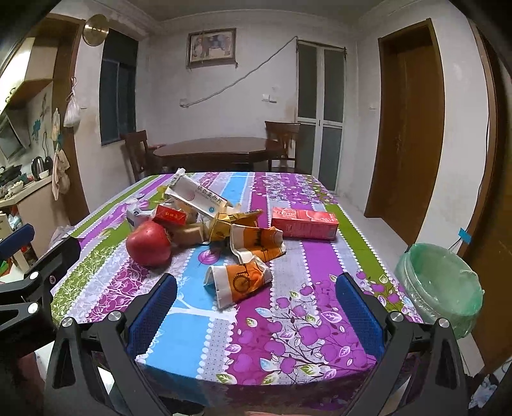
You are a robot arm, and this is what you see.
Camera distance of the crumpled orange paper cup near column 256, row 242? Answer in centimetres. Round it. 34 centimetres.
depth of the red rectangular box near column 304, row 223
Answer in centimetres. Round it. That's 37 centimetres.
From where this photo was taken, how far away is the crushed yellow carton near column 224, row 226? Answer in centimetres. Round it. The camera is 31 centimetres from the crushed yellow carton near column 224, row 226.
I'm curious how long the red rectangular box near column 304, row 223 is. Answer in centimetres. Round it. It's 13 centimetres long.
